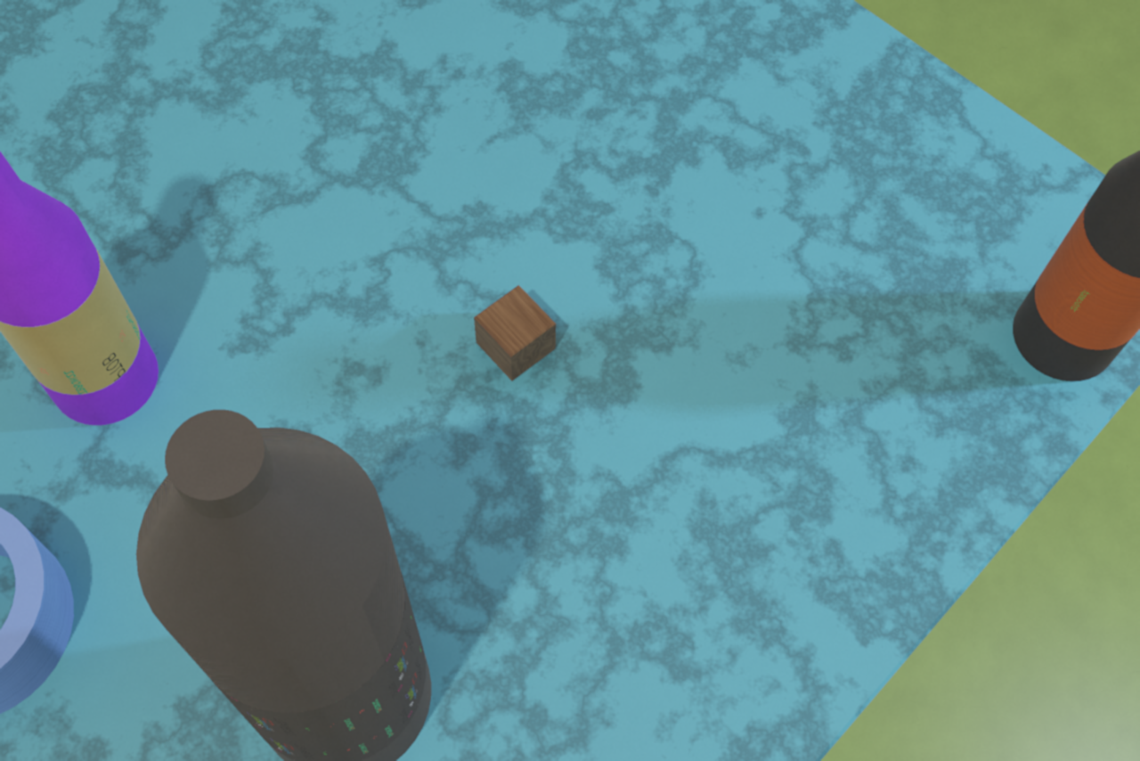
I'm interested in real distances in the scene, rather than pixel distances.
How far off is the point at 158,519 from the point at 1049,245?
0.574 meters

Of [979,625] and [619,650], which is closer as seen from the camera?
[619,650]

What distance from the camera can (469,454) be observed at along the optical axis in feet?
2.469

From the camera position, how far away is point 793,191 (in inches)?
32.81

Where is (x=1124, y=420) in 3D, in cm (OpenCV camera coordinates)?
(65.8, 4.7, 161.8)

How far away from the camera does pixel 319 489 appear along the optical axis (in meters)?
0.457

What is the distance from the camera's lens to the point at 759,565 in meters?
0.728

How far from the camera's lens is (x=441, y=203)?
82.4 cm

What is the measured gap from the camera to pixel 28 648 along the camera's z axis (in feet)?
2.165

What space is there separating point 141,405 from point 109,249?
10.8 cm

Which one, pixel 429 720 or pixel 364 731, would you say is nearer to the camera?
pixel 364 731

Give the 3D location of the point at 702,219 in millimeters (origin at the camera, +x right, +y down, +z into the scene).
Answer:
(80, -97, 823)

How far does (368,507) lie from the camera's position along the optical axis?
0.482 metres

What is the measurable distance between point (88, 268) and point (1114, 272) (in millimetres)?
503

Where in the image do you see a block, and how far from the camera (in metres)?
(515, 332), 0.750 metres

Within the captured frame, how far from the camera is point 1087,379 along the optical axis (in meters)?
0.780

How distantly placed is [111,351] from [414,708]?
9.55 inches
